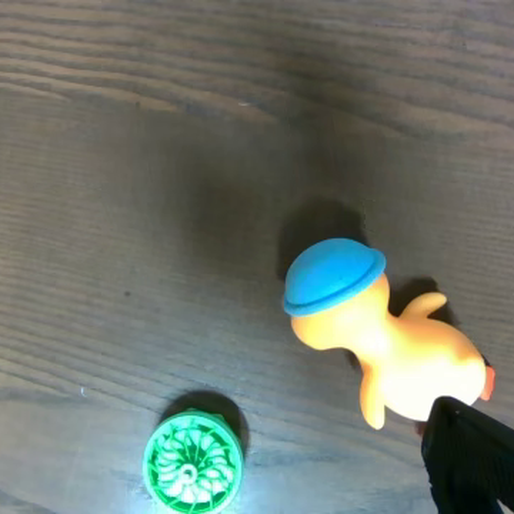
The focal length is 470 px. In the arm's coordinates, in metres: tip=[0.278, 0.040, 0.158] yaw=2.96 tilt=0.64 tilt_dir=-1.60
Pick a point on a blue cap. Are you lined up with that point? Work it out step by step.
Blue cap: pixel (337, 266)
Where the gripper would land if it went straight down: (227, 368)
Offset right in the image: about 0.054 m
Offset up in the image: about 0.050 m
Image right, in the arm's axes = (cos(yaw), sin(yaw)) = (cos(2.96), sin(2.96)) = (-0.984, 0.181)
Image up, in the arm's axes = (-sin(yaw), cos(yaw)) = (-0.181, -0.984)
Move = offset right * image right + offset up * image up = 0.054 * (-0.984, 0.181) + 0.050 * (-0.181, -0.984) = (-0.062, -0.039) m
Target = tip + move = (0.278, 0.040) + (-0.062, -0.039) = (0.216, 0.001) m
Length of the move = sqrt((-0.062)^2 + (-0.039)^2) = 0.073 m
Lined up (within 0.02 m)? 0.073 >= 0.02, so no
